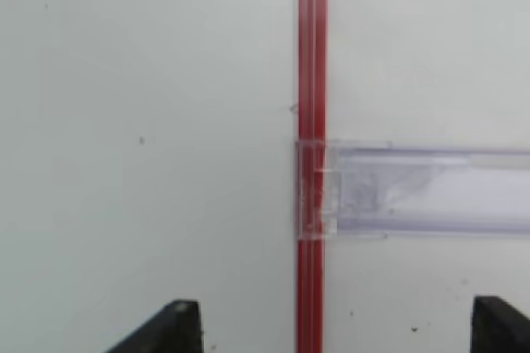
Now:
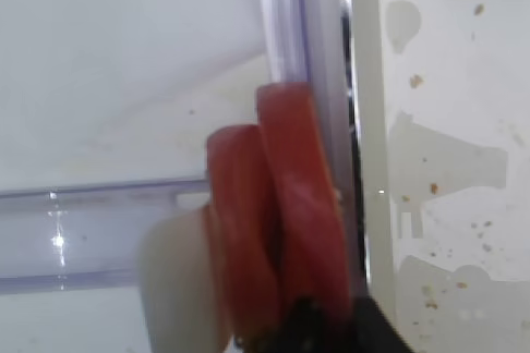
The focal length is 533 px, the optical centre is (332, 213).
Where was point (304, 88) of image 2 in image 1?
out of view
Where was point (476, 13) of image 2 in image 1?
out of view
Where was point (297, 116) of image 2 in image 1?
out of view
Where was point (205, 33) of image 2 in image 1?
out of view
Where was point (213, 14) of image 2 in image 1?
out of view
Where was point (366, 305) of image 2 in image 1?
on the gripper
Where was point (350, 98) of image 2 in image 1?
out of view
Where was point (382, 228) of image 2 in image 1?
out of view
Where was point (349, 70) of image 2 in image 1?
out of view
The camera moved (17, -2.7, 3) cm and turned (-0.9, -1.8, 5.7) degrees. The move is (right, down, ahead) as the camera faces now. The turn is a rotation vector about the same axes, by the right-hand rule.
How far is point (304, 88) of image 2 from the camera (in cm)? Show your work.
In image 1: out of view, so can't triangulate
Estimated depth ≈ 11.9 cm
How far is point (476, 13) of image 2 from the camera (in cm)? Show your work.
In image 1: out of view, so can't triangulate
Estimated depth ≈ 15.0 cm
